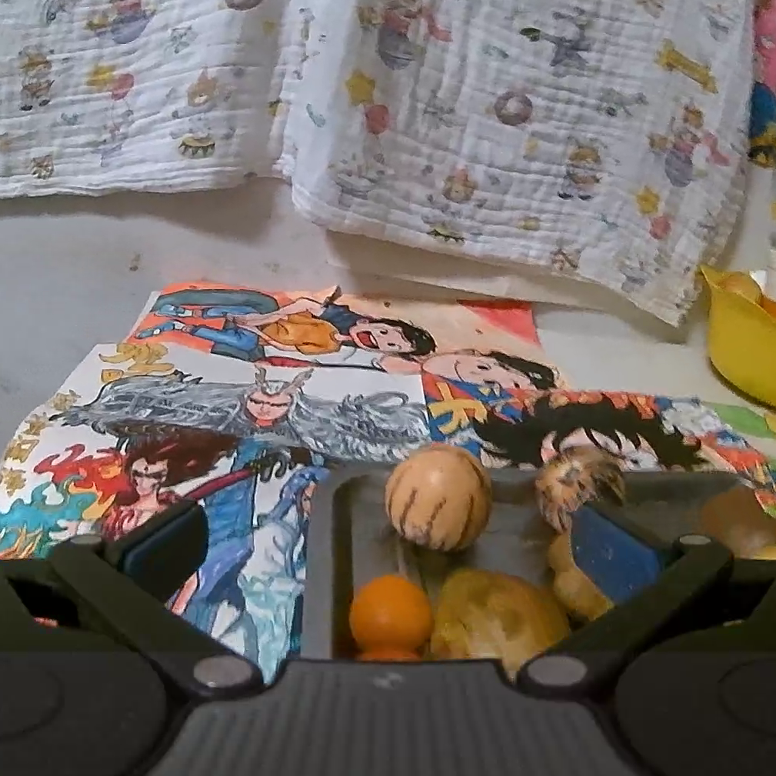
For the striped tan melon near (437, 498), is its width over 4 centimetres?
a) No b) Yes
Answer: b
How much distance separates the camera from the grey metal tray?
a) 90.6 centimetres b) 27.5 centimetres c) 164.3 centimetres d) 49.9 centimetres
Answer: b
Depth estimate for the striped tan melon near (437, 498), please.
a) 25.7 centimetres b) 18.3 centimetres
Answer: a
